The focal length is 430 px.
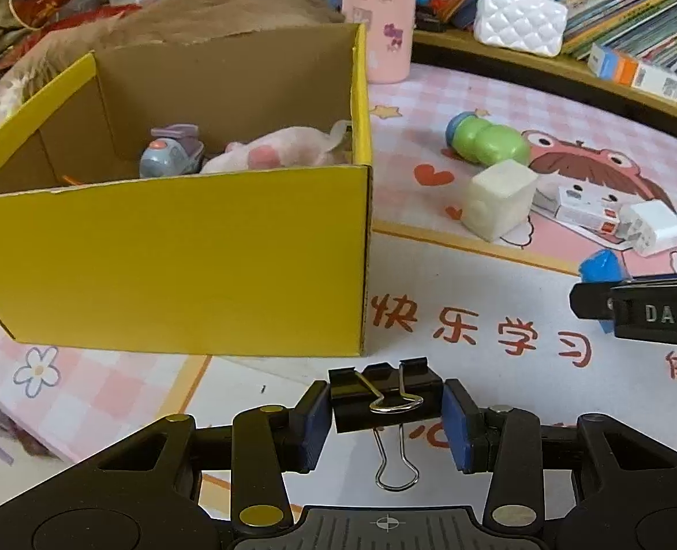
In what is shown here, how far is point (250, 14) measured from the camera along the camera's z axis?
423mm

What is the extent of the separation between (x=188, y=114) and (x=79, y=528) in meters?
0.348

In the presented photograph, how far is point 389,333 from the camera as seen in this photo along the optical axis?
23.9 centimetres

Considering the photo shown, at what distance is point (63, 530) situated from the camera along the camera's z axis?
5.1 centimetres

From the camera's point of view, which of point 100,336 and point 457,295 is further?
point 457,295

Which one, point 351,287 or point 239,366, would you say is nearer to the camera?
point 351,287

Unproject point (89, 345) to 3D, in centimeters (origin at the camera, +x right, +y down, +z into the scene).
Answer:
(-15.3, 4.1, 22.9)

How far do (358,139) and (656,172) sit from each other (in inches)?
16.10

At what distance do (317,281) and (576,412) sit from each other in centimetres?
15.5

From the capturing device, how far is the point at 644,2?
0.403 m

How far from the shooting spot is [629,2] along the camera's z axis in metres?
0.426

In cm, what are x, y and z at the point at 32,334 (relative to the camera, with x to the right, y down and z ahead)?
(-19.9, 3.6, 22.4)

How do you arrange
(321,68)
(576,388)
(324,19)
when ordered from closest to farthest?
(576,388), (321,68), (324,19)

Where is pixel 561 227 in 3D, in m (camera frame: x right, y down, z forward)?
(0.173, -0.039, 0.304)

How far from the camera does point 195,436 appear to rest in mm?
91

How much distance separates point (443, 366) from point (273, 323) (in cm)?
9.3

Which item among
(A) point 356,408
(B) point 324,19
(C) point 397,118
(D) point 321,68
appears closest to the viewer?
(A) point 356,408

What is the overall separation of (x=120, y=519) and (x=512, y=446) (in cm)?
7.5

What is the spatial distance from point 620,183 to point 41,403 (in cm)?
50.8

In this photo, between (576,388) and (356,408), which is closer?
(356,408)

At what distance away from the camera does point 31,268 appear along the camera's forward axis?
0.179m

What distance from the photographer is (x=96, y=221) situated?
0.157m

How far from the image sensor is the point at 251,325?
0.677 ft
